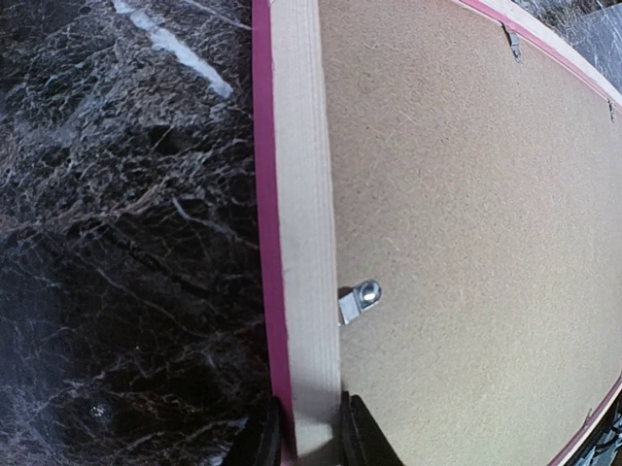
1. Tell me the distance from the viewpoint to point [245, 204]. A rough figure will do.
About 9 cm.
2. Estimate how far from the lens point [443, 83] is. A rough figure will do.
About 11 cm.
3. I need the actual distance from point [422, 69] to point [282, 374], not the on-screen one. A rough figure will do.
About 11 cm.
